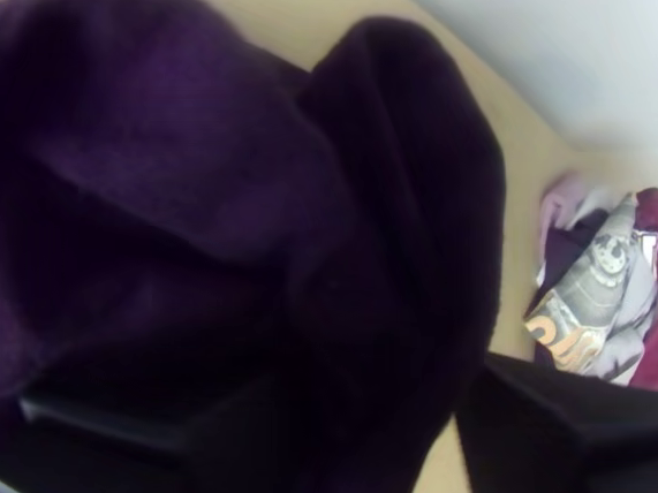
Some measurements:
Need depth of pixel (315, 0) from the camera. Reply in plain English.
The camera is separated from pixel (315, 0) by 19.1 centimetres.
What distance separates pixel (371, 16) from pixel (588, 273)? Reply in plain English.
From pixel (371, 16) to pixel (588, 273) it is 32.0 centimetres.
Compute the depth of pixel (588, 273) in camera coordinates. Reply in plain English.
From where the picture was taken, pixel (588, 273) is about 34.2 centimetres away.
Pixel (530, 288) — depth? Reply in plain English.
The z-distance from the camera to pixel (530, 288) is 38.5 centimetres.
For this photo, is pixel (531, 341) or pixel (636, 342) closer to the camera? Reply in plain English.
The nearer to the camera, of pixel (531, 341) and pixel (636, 342), is pixel (636, 342).
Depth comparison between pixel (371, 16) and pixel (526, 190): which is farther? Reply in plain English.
In this photo, of pixel (371, 16) and pixel (526, 190), the more distant one is pixel (526, 190).
